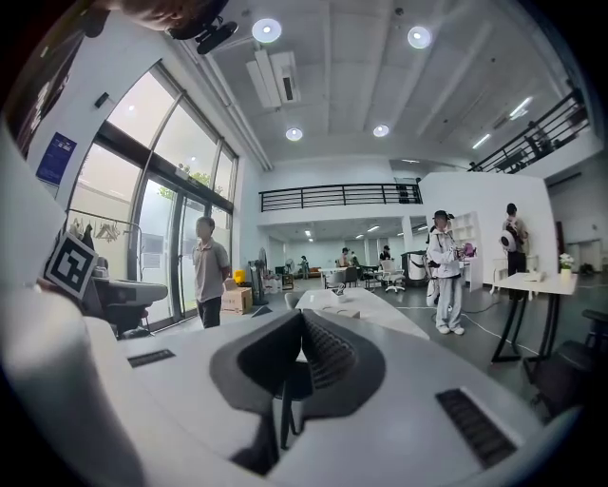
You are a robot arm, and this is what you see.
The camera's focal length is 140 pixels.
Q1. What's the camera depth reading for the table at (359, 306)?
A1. 0.90m

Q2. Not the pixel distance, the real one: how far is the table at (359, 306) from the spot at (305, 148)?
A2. 5.84m

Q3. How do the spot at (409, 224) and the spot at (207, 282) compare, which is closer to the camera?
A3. the spot at (207, 282)

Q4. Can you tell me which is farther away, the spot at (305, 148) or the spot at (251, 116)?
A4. the spot at (305, 148)

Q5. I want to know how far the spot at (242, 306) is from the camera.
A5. 2.54m

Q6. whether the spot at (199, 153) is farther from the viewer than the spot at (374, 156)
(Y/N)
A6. N

